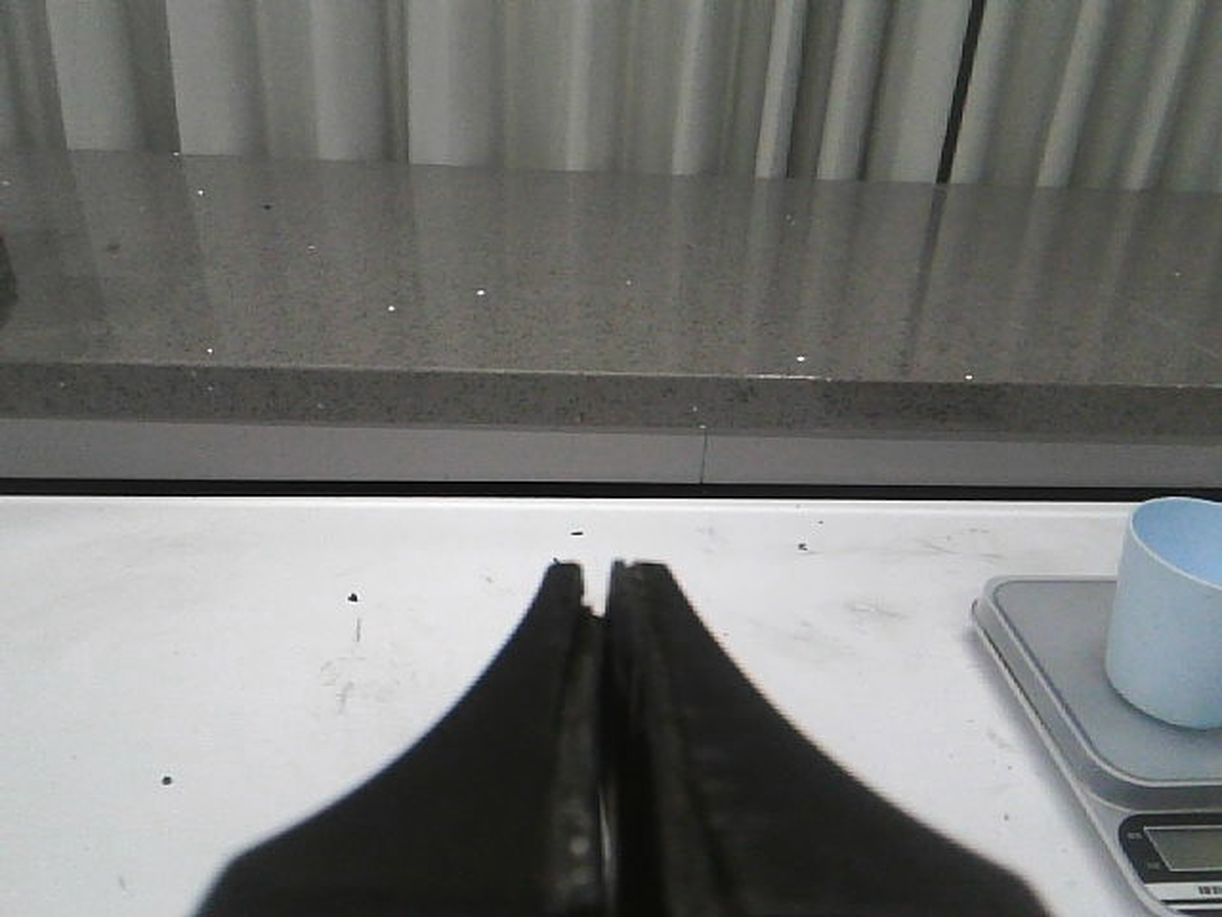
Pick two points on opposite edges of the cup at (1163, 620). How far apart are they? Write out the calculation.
Physical size ≈ 9.9 cm
Edges: (1163, 499), (1163, 719)
Size in the image = 719 − 499 = 220 px
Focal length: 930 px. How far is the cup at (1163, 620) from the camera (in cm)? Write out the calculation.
Distance = focal length × physical size / size in the image = 930 × 9.9 / 220 = 41.9 cm
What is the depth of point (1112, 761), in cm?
40.4
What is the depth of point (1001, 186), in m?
1.178
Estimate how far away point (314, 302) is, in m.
0.711
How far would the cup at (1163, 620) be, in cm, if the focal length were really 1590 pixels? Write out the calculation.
Distance = focal length × physical size / size in the image = 1590 × 9.9 / 220 = 71.5 cm
